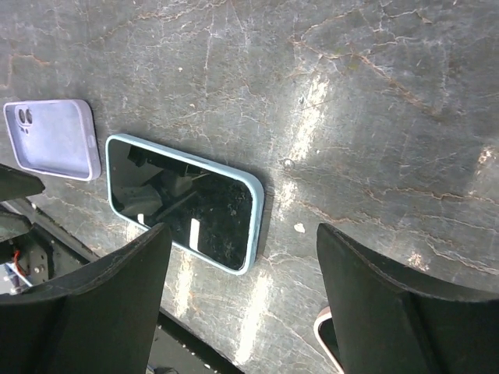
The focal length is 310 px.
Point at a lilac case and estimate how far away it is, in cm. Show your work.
Position in the image: (51, 132)
Endpoints: (50, 100), (54, 175)
Apparent span = √((54 - 50)² + (175 - 100)²) = 75 px
True span ≈ 7.8 cm
Depth = focal length × true span / apparent span = 310 × 7.8 / 75 = 32.2 cm
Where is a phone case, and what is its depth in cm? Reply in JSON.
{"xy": [253, 185], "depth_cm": 19.3}
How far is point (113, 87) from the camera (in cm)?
25.4
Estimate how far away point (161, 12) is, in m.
0.210
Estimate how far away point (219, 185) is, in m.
0.206
